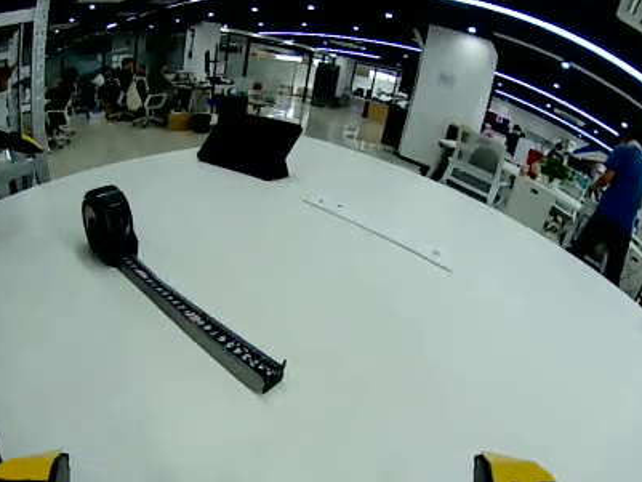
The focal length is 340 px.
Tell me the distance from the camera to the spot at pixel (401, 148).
223.1 in

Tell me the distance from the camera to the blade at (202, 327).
11.3 in

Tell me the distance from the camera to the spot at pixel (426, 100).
205.6 in

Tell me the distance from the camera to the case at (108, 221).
13.2 in

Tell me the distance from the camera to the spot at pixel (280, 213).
22.7 in

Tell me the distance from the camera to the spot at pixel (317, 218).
23.2 in

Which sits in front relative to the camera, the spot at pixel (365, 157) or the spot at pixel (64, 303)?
the spot at pixel (64, 303)

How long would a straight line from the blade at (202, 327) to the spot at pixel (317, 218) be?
13.4 in

